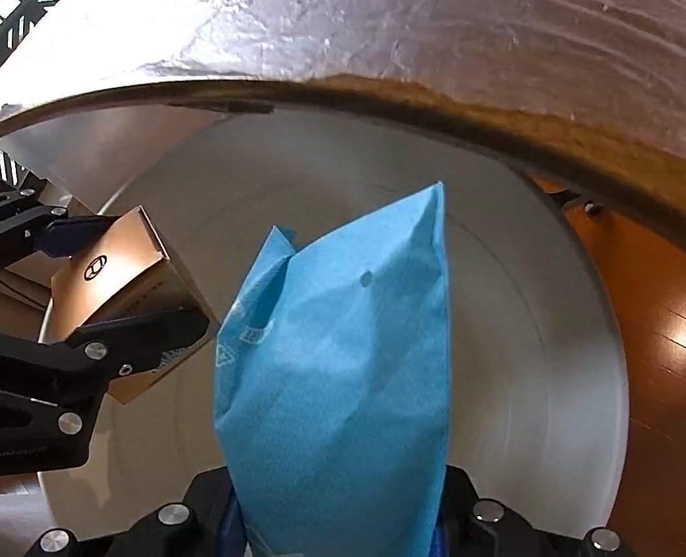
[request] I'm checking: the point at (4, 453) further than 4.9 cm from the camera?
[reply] yes
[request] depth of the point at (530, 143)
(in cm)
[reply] The camera sees the point at (530, 143) at a depth of 7.0 cm.
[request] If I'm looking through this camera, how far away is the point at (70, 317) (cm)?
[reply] Looking through the camera, the point at (70, 317) is about 12.1 cm away.
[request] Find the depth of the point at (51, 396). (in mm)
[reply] The z-distance from the camera to the point at (51, 396) is 91 mm.
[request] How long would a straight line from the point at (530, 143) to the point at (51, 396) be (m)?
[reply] The real-world distance between the point at (530, 143) and the point at (51, 396) is approximately 0.136 m.
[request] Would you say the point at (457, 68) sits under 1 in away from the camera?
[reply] no
